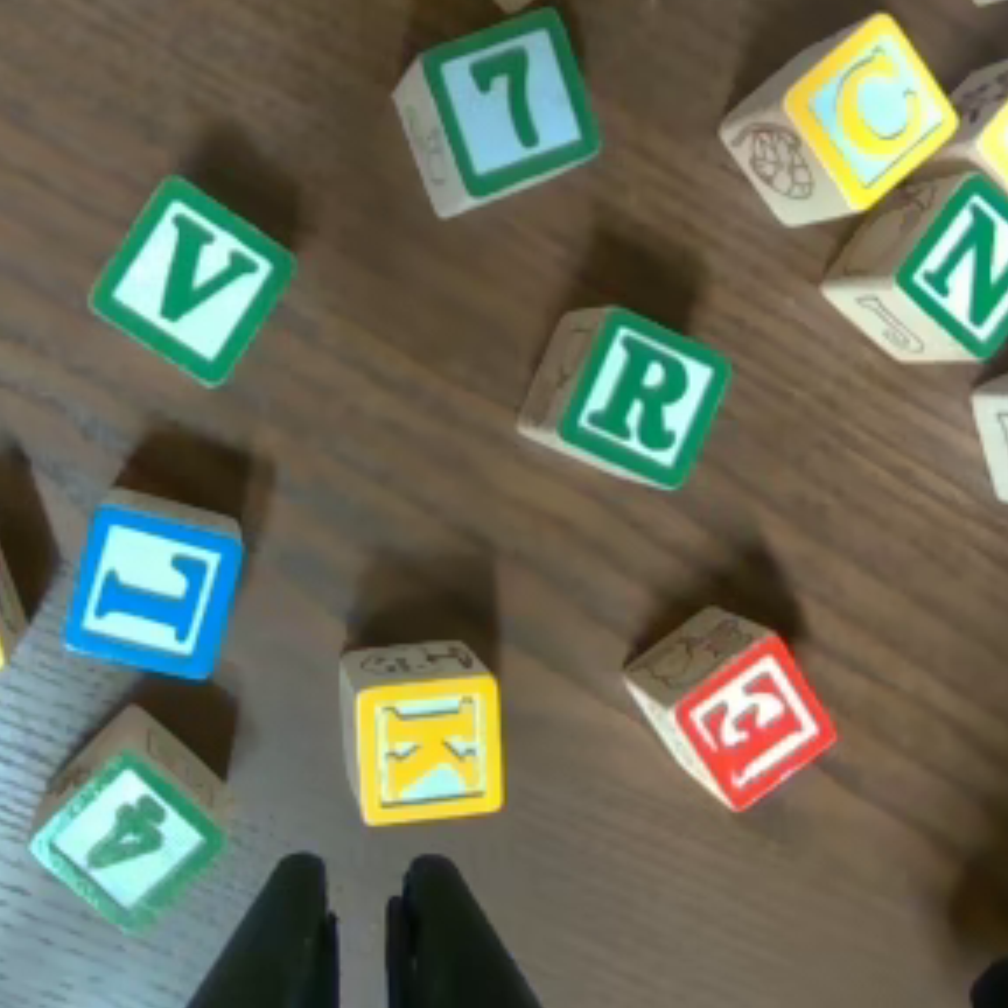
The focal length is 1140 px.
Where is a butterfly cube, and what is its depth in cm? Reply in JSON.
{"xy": [131, 813], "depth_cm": 23.1}
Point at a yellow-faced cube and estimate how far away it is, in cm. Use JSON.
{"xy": [421, 694], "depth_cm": 23.6}
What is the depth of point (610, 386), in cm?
23.3
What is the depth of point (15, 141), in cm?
24.0
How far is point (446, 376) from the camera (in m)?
0.258
